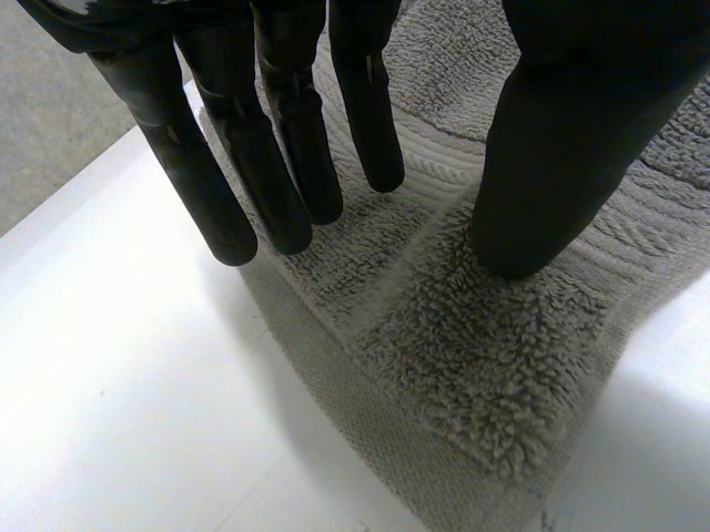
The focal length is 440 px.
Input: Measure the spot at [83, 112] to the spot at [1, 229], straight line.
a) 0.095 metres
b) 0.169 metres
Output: b) 0.169 metres
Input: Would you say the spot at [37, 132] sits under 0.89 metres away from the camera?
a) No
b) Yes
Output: b) Yes
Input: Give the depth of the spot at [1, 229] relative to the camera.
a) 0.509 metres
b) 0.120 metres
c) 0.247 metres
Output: a) 0.509 metres
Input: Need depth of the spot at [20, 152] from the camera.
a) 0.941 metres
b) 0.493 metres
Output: b) 0.493 metres
